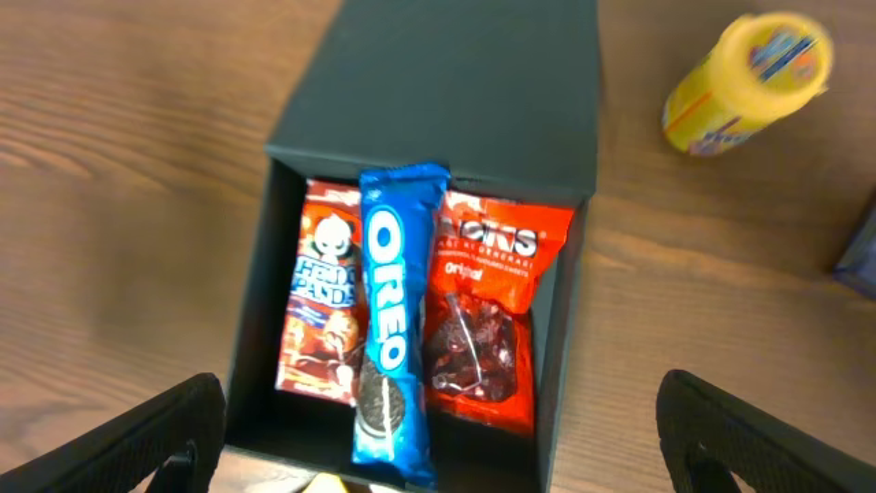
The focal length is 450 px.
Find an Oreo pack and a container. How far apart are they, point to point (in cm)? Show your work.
Oreo pack: at (403, 191), depth ≈ 25.5 cm
Container: at (758, 77), depth ≈ 23.5 cm
Difference across the image ≈ 20.0 cm
Depth difference = 25.5 - 23.5 = 2.0 cm
Straight-line distance = √(difference across the image² + depth difference²) = √(20.0² + 2.0²) = 20.1 cm
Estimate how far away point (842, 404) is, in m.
0.29
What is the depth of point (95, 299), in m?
0.36
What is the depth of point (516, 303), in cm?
29.2
